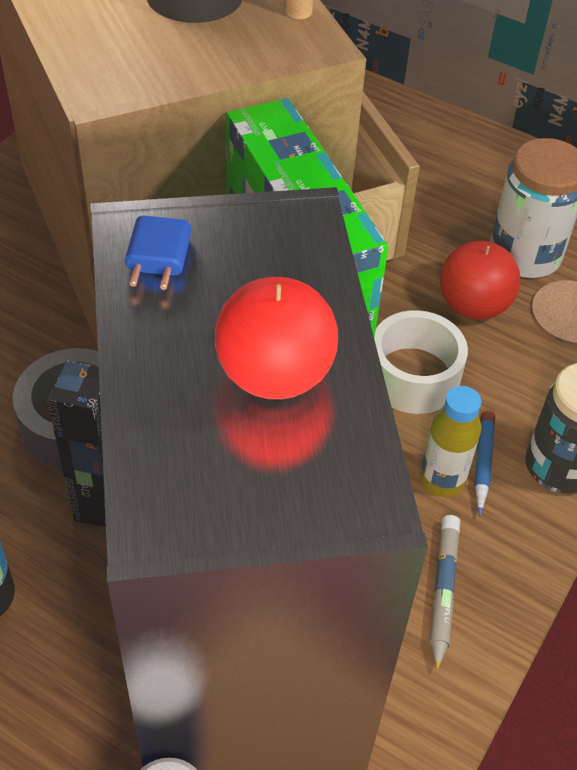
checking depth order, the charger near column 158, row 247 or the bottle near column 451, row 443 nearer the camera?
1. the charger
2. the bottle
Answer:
1.
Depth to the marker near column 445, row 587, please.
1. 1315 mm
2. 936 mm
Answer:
2.
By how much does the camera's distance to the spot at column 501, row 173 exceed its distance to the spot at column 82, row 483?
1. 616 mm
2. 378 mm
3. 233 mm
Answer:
2.
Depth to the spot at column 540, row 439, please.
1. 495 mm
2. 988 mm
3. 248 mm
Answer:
2.
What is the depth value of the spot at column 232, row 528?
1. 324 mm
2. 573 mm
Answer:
2.
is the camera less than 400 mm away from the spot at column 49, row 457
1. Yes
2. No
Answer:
2.
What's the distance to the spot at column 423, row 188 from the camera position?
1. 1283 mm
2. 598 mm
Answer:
1.
